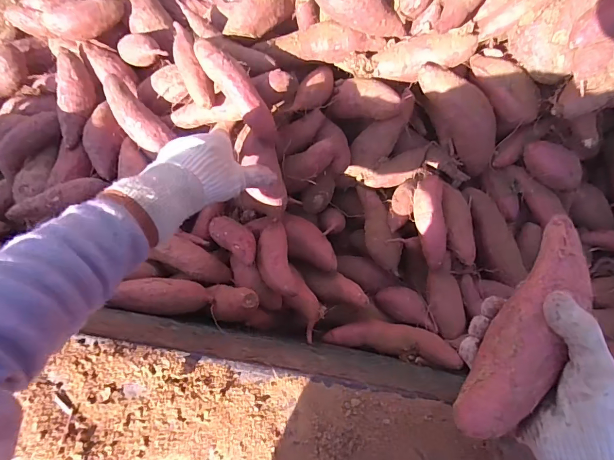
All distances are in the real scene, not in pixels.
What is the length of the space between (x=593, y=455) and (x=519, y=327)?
0.088m

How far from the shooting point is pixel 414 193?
515 millimetres

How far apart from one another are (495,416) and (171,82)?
55.1 centimetres

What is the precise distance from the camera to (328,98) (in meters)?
0.536

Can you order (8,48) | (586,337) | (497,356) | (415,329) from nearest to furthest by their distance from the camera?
(586,337), (497,356), (415,329), (8,48)

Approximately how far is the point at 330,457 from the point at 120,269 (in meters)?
0.233

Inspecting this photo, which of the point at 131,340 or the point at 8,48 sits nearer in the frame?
the point at 131,340

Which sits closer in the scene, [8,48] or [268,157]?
[268,157]

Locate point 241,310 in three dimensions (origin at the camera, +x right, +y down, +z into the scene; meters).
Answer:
(-0.081, 0.101, 0.481)

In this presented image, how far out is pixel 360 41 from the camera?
20.26 inches

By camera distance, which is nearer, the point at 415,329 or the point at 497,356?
the point at 497,356

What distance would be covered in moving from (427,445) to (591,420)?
137 millimetres

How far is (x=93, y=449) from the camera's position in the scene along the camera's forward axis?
319mm

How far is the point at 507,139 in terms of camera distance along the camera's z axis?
0.520 m

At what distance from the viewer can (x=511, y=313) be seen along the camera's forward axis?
0.285m

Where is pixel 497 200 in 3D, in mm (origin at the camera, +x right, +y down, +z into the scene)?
(294, -46, 561)

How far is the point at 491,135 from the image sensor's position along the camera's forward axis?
1.705ft

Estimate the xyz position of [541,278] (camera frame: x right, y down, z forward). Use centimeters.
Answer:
(18.7, 3.9, 28.9)

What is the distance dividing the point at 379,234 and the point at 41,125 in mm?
527

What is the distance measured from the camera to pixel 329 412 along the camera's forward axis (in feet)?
1.079

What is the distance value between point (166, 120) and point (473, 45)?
1.417 feet

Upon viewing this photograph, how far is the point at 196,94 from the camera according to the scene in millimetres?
490

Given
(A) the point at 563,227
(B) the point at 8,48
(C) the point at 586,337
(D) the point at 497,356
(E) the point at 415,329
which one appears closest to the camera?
(C) the point at 586,337
